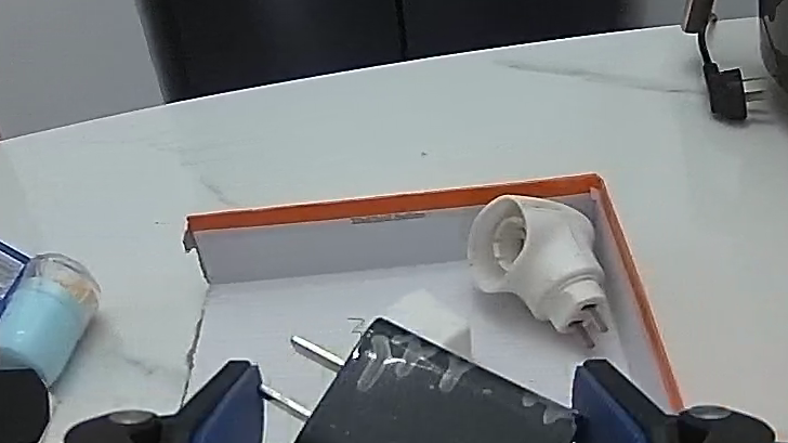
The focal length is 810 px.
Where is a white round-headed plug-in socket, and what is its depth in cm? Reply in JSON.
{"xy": [530, 249], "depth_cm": 38.4}
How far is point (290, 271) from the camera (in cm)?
45.3
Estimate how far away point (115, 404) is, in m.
0.39
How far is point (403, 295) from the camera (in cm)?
43.4
